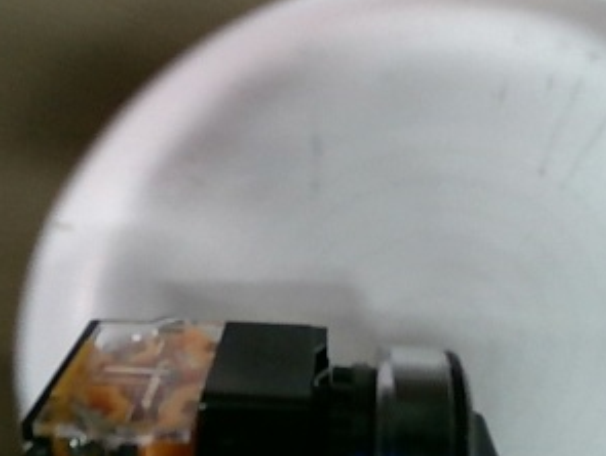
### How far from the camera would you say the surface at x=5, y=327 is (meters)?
0.191

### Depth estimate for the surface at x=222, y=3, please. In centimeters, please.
16.8

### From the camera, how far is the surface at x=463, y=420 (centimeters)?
12.5

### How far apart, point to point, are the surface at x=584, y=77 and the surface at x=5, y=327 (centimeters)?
14.6

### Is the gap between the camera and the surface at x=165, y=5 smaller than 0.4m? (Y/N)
Y

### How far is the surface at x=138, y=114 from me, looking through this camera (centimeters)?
15.5

